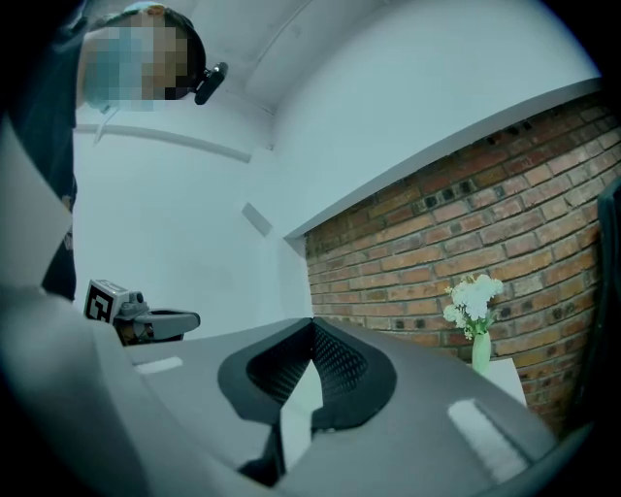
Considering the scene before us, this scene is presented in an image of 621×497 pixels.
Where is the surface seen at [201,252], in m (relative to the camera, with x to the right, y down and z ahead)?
(-0.580, 0.022, 0.656)

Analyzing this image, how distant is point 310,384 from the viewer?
63.2cm

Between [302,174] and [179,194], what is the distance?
2.370 ft

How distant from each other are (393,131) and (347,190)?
10.12 inches

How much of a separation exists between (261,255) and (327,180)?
56.3 centimetres

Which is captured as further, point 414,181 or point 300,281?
point 300,281

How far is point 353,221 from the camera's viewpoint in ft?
2.181

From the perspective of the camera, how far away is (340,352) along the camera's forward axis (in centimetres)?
7.0

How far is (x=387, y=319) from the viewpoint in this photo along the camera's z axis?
0.502 metres

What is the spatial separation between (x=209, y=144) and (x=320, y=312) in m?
1.344

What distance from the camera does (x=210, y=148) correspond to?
803mm

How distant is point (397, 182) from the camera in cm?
50.0

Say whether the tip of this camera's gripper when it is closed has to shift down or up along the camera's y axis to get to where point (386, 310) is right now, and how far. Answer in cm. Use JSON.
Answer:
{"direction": "down", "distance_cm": 18.7}

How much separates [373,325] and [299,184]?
76.5cm

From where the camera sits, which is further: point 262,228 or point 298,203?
point 262,228

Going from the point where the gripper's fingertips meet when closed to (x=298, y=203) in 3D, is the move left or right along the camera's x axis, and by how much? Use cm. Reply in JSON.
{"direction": "left", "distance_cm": 6.7}

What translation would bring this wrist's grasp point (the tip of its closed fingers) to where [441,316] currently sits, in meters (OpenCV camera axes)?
(0.422, 0.168, 0.251)

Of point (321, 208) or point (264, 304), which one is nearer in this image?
point (321, 208)

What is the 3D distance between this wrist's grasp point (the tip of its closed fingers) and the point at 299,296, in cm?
76.4

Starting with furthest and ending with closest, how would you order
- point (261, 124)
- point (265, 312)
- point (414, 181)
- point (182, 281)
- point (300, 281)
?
point (261, 124) > point (300, 281) > point (265, 312) > point (182, 281) > point (414, 181)

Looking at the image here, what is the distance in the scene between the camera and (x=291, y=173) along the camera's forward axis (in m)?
0.817

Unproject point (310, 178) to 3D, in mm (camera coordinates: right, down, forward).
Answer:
(-8, -343, 670)

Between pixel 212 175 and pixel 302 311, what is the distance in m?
1.038

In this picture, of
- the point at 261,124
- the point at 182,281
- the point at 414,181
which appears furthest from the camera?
the point at 261,124

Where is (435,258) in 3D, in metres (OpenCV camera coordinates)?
(0.401, 0.033, 0.397)

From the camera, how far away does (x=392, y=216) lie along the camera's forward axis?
52.2cm

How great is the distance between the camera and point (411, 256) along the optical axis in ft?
1.505
